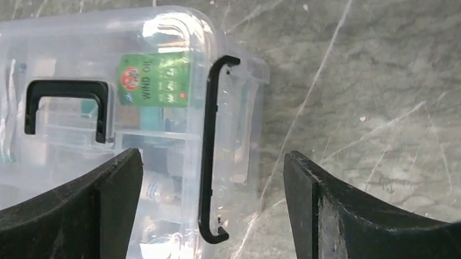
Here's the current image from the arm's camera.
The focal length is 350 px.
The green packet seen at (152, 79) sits 8 inches from the camera.
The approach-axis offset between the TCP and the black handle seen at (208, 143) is 1 inch.
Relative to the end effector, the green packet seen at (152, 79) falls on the left.
